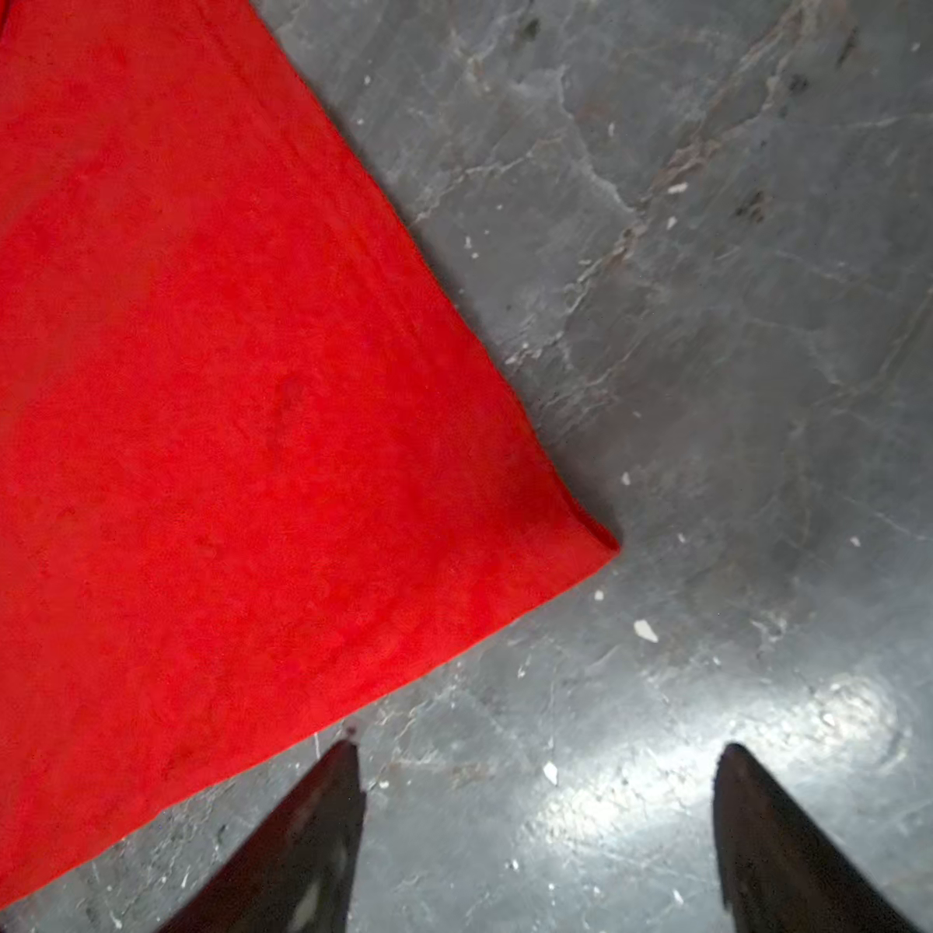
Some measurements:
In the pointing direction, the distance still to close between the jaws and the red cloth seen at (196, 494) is 10.1 cm.
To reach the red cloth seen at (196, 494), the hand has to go left.
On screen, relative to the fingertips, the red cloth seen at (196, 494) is higher.
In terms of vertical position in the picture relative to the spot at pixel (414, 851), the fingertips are further up.
